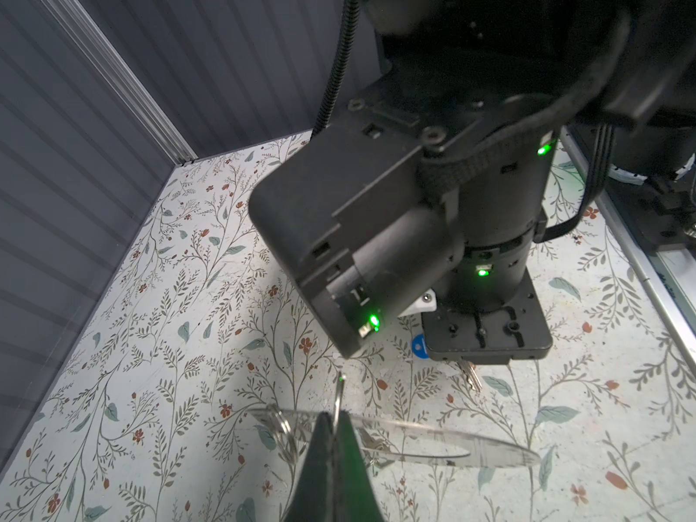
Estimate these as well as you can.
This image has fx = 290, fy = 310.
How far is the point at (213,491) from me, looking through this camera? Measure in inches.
About 10.6 in from the camera.
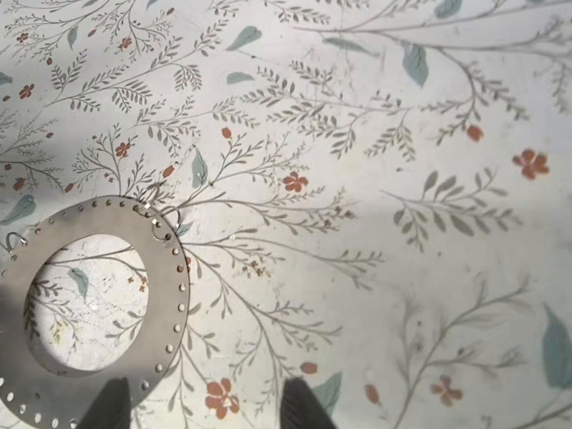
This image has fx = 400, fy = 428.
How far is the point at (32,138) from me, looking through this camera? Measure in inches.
About 12.2 in from the camera.
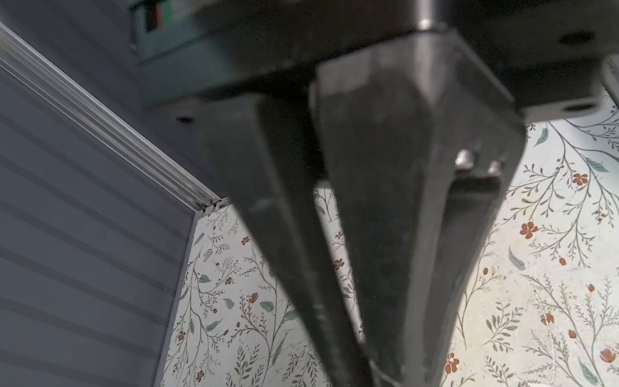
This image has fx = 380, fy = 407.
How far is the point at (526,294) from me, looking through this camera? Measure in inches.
About 13.6 in from the camera.
